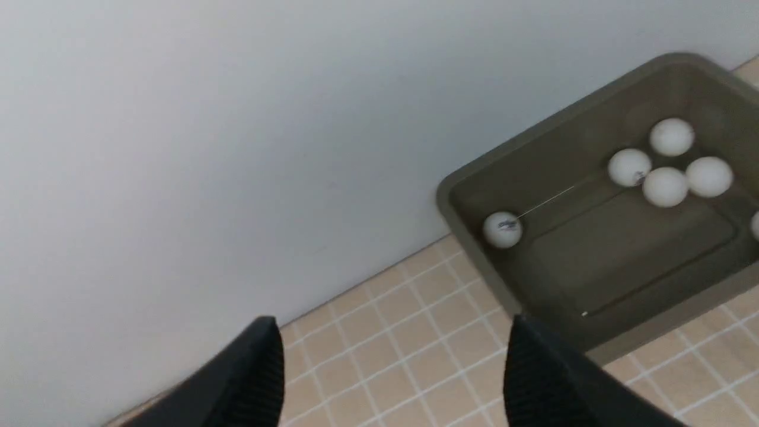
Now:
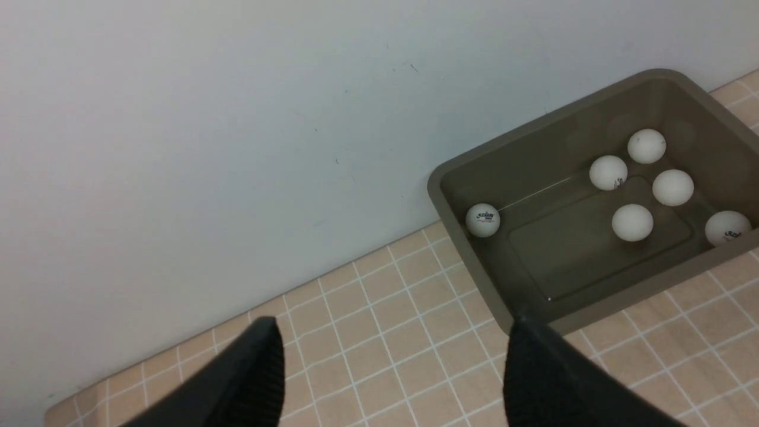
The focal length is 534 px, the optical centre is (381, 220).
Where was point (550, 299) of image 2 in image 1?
[583, 311]
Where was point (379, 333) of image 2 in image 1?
[400, 360]
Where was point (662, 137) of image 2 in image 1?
[689, 126]
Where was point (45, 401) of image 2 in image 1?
out of view
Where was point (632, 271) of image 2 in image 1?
[670, 275]
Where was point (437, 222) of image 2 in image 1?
[449, 235]
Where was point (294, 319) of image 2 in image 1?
[307, 348]
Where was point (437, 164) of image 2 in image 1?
[445, 175]
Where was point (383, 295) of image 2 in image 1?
[400, 318]
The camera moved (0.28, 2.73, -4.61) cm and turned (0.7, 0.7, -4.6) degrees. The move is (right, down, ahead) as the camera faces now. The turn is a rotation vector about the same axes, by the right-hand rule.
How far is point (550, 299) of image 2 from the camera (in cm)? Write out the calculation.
Match in image 1: (583, 311)
Lens distortion: small
Without the rotation = (583, 311) rotated by (-0.7, -0.7, 4.6) degrees = (568, 333)
Disparity in y = 333 - 299 = 34 px
Pixels from centre = 333 - 220 = 113 px
Depth = (focal length * move down - pixels from centre * move ahead) / disparity = (534 * 2.73 - 113 * (-4.61)) / 34 = (1457.82 - (-520.93)) / 34 = 1978.75 / 34 = 58.2 cm
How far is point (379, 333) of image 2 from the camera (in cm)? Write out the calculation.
Match in image 1: (400, 360)
Lens distortion: small
Without the rotation = (400, 360) rotated by (-0.7, -0.7, 4.6) degrees = (382, 368)
Disparity in y = 368 - 333 = 35 px
Pixels from centre = 368 - 220 = 148 px
Depth = (focal length * move down - pixels from centre * move ahead) / disparity = (534 * 2.73 - 148 * (-4.61)) / 35 = (1457.82 - (-682.28)) / 35 = 2140.1 / 35 = 61.1 cm
